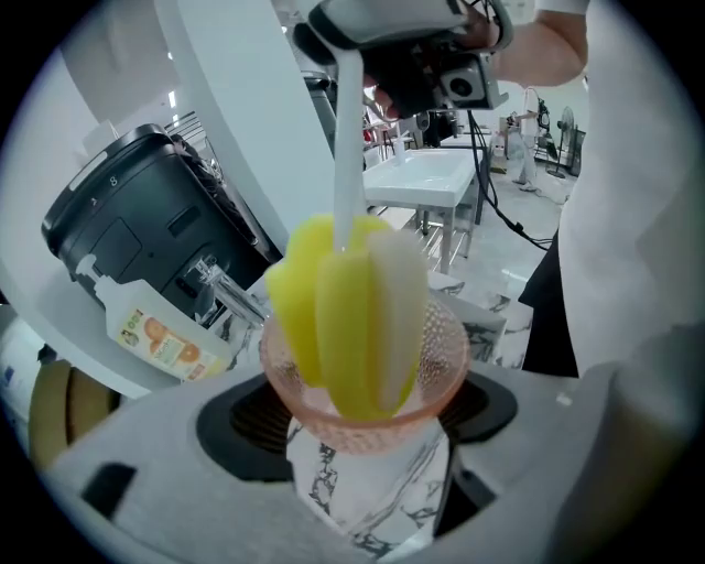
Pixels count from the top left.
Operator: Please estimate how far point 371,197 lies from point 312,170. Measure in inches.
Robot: 11.3 in
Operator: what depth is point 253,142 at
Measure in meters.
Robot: 0.240 m
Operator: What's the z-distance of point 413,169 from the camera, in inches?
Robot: 26.0 in
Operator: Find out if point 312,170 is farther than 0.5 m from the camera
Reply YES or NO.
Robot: NO
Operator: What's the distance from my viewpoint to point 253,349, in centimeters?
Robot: 28.0 cm
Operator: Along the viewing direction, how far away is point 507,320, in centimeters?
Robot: 14.8 cm
